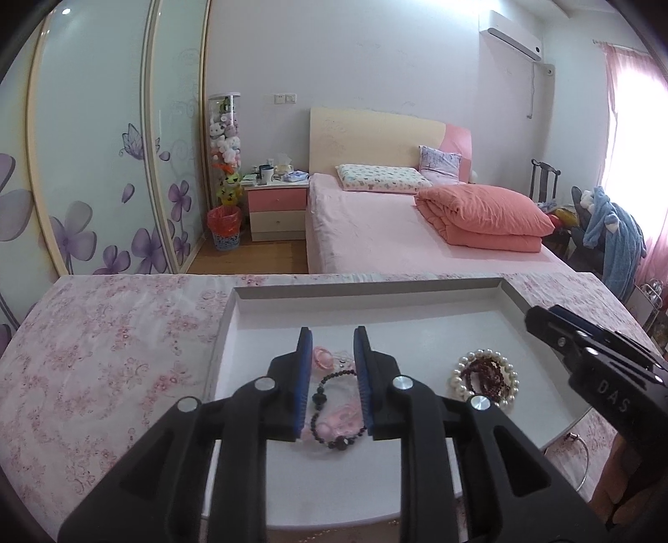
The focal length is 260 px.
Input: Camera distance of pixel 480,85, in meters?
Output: Close to 1.678 meters.
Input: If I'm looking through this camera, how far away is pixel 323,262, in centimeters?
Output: The camera is 99.9 centimeters from pixel 323,262.
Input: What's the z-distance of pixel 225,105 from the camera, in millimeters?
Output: Estimated at 1494 millimeters.
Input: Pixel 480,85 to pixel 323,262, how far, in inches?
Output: I get 94.3 inches.
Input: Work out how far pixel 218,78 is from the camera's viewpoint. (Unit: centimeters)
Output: 147.7 centimeters or so.
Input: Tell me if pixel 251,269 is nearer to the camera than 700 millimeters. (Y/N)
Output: N
